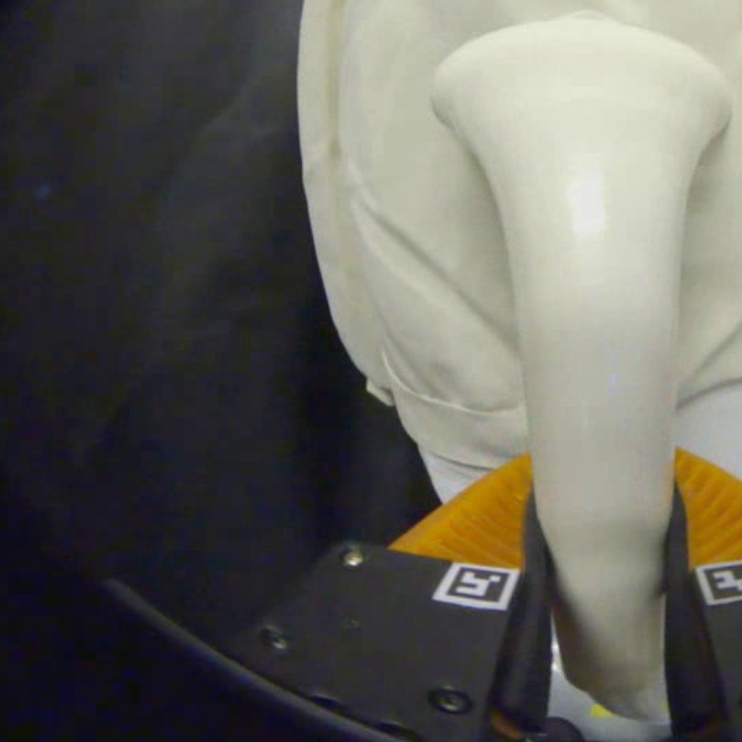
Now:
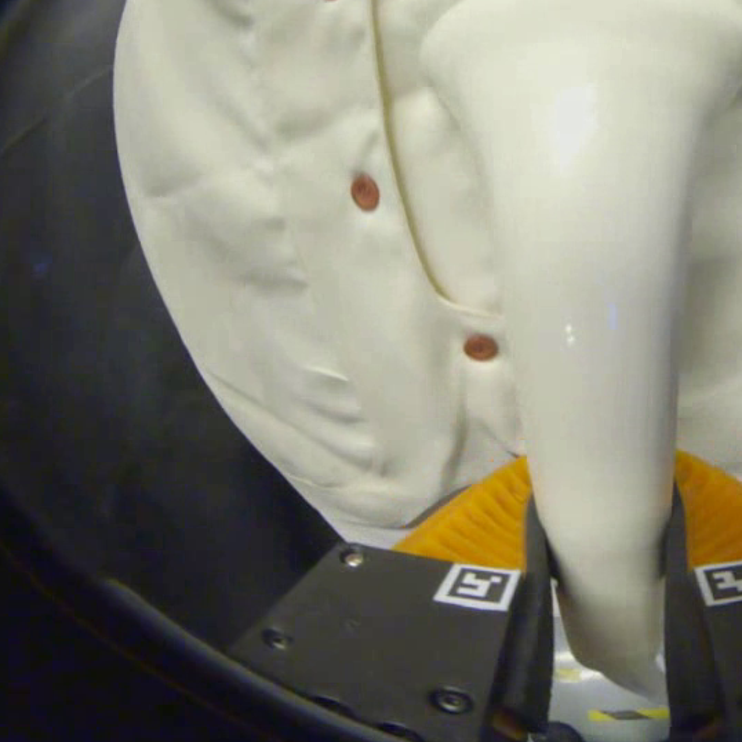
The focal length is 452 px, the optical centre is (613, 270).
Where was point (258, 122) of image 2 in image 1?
out of view
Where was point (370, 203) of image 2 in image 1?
out of view
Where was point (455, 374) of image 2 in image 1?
out of view
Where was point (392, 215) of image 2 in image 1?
out of view
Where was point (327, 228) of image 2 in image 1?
[717, 48]
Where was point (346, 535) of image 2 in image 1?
[452, 483]
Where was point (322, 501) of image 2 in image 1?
[457, 430]
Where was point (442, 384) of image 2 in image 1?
out of view
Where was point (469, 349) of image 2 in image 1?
out of view
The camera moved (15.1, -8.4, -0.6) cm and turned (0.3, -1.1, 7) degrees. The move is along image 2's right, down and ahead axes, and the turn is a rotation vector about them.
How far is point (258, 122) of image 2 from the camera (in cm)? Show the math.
Match in image 1: out of view, so can't triangulate
Estimated depth ~ 13.9 cm
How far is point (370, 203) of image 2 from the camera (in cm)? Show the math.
Match in image 1: out of view, so can't triangulate
Estimated depth ~ 15.8 cm
